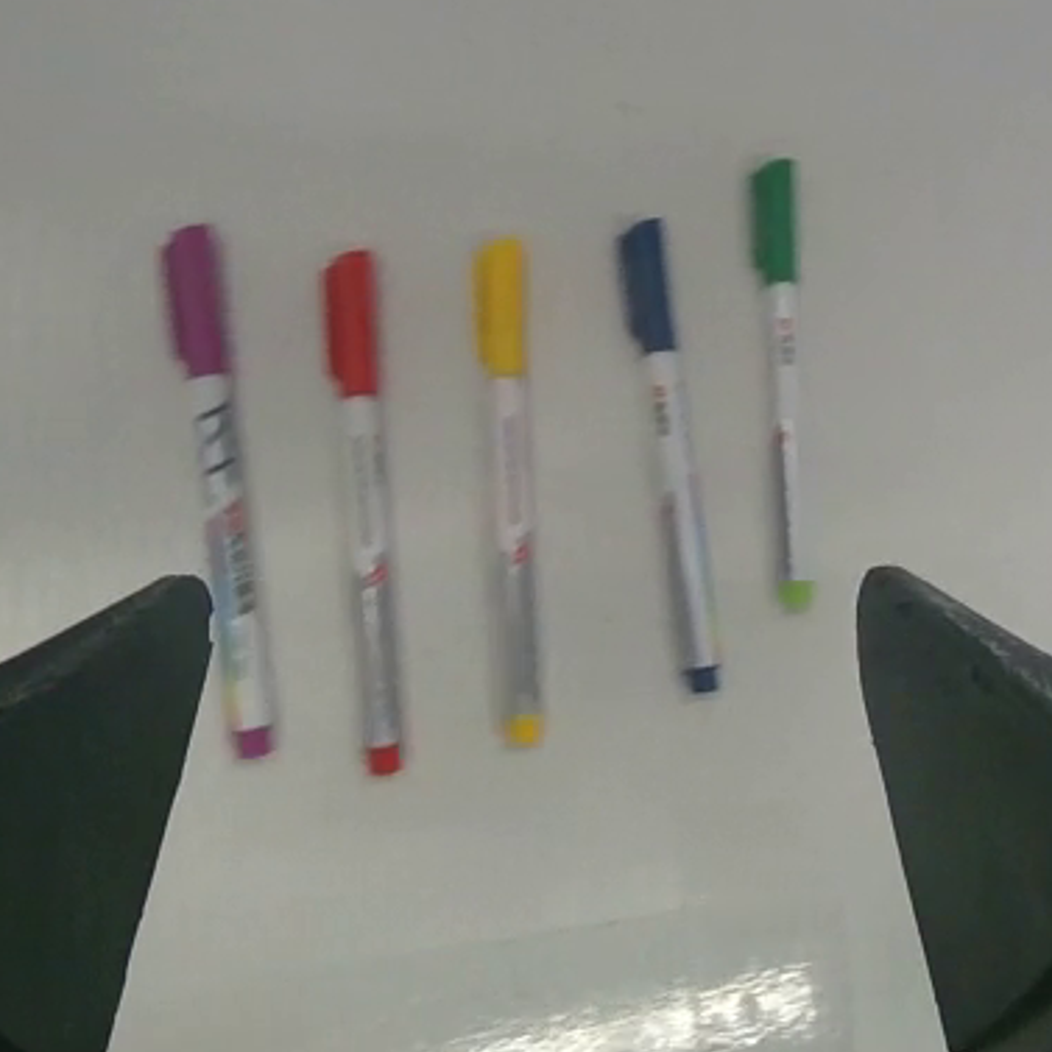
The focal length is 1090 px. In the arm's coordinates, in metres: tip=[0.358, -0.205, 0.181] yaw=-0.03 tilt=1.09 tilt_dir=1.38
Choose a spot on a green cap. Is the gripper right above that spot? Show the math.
Green cap: at (774, 185)
Going straight down, the gripper lands at: (387, 630)
Gap right in the picture ~ 0.117 m
Gap up in the picture ~ 0.142 m
Picture right, in the arm's axes = (cos(yaw), sin(yaw)) = (cos(-0.03), sin(-0.03)) = (1.000, -0.030)
Picture up, in the arm's axes = (-sin(yaw), cos(yaw)) = (0.030, 1.000)
Move = gap right * picture right + gap up * picture up = 0.117 * (1.000, -0.030) + 0.142 * (0.030, 1.000) = (0.121, 0.138) m
Goal = tip + move = (0.358, -0.205) + (0.121, 0.138) = (0.479, -0.067) m
Length of the move = sqrt(0.121**2 + 0.138**2) = 0.184 m
Lined up (within 0.02 m)? 0.184 >= 0.02, so no
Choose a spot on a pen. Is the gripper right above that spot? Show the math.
Pen: at (191, 255)
Going straight down, the gripper lands at: (387, 630)
Gap right in the picture ~ -0.058 m
Gap up in the picture ~ 0.098 m
Picture right, in the arm's axes = (cos(yaw), sin(yaw)) = (cos(-0.03), sin(-0.03)) = (1.000, -0.030)
Picture up, in the arm's axes = (-sin(yaw), cos(yaw)) = (0.030, 1.000)
Move = gap right * picture right + gap up * picture up = -0.058 * (1.000, -0.030) + 0.098 * (0.030, 1.000) = (-0.055, 0.100) m
Goal = tip + move = (0.358, -0.205) + (-0.055, 0.100) = (0.303, -0.105) m
Length of the move = sqrt((-0.055)**2 + 0.100**2) = 0.114 m
Lined up (within 0.02 m)? 0.114 >= 0.02, so no
